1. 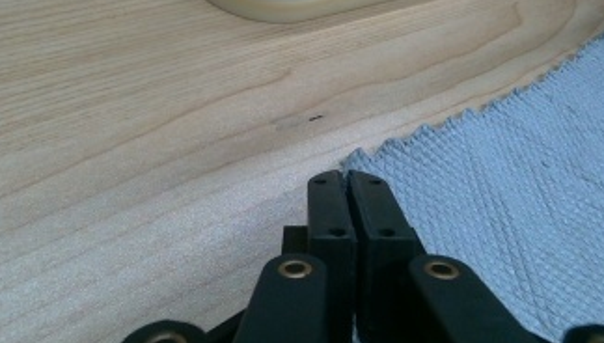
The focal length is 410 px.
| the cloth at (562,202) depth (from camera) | 137 mm |
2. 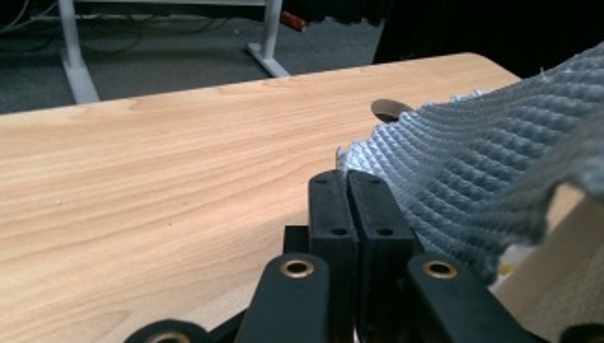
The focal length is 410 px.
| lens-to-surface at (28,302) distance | 181 mm |
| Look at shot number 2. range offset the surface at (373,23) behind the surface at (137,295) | 2259 mm |
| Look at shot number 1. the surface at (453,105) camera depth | 152 mm |
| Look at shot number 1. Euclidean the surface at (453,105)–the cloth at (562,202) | 50 mm |
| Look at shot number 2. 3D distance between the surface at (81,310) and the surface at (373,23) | 2520 mm |
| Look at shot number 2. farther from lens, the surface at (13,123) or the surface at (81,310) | the surface at (13,123) |
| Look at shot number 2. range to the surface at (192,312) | 195 mm |
